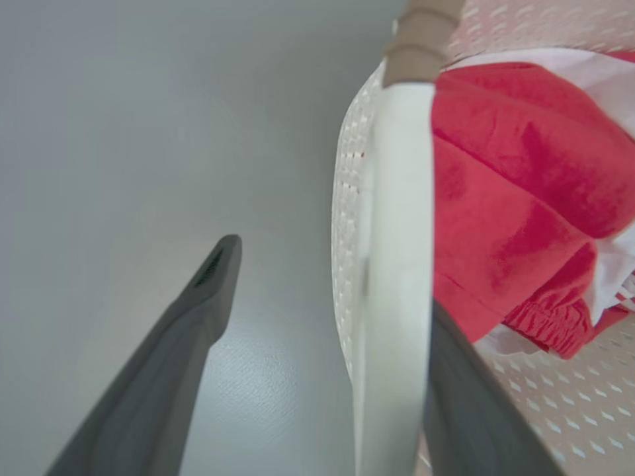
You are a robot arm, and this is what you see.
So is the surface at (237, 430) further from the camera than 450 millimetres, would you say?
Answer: no
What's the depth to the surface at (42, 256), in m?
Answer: roughly 0.207 metres
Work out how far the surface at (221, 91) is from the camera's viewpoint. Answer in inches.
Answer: roughly 8.0 inches
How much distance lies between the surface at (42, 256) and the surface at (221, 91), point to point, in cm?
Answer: roughly 16.8 centimetres
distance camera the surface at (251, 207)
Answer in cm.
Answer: roughly 21.9 centimetres
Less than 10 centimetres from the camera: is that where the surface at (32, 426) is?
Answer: no
